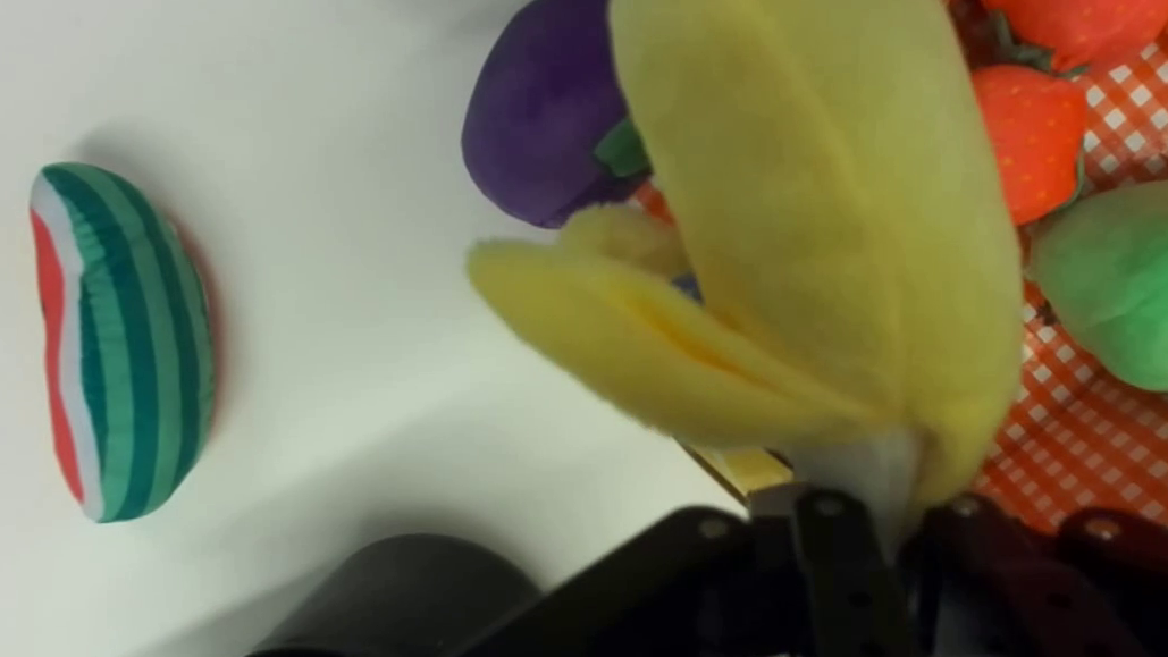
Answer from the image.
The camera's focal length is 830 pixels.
Quick question, how long is the watermelon plush @ (125, 304)? Answer: 126 millimeters
The purple eggplant @ (548, 137) is how far from the watermelon plush @ (125, 304)? Answer: 162 millimeters
Give me the range from the camera to the green plush @ (1165, 259). Answer: 237 millimeters
Checking: how far is the banana plushy @ (837, 361) from my camera right now? Answer: 125 millimeters
